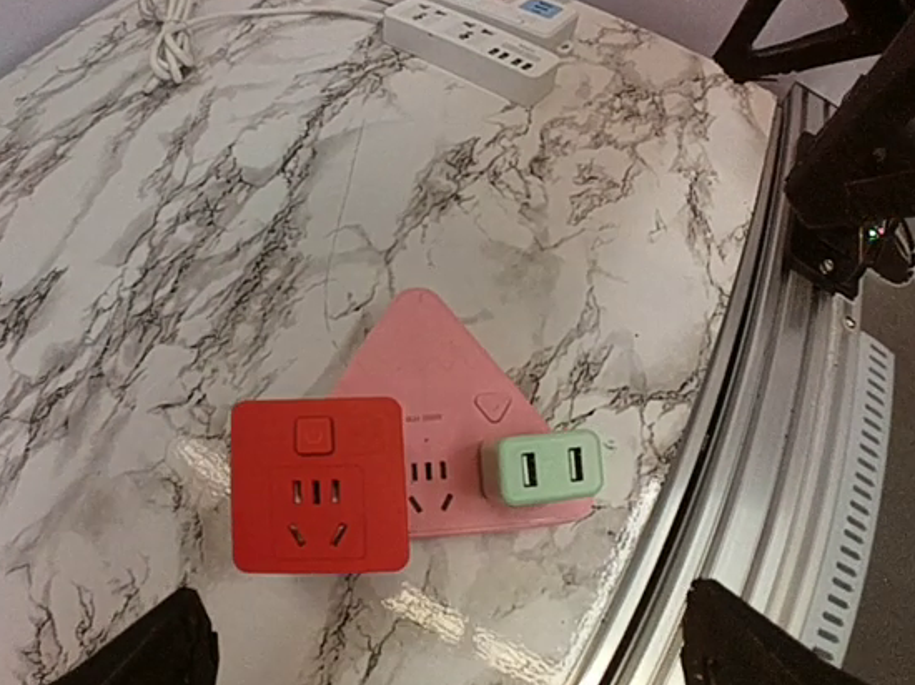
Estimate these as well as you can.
Question: To the gripper's fingertips, which is closer: the red-pink socket block at column 421, row 361 or the red cube socket at column 318, row 463?
Answer: red cube socket

Question: Which is it in the photo: is the red cube socket at column 318, row 463 to the left or to the right of the light green USB plug cube at column 533, row 469?
Answer: left

Question: Say whether the light green USB plug cube at column 533, row 469 appears up or down from the red-pink socket block at column 421, row 361 in the image.
Answer: down

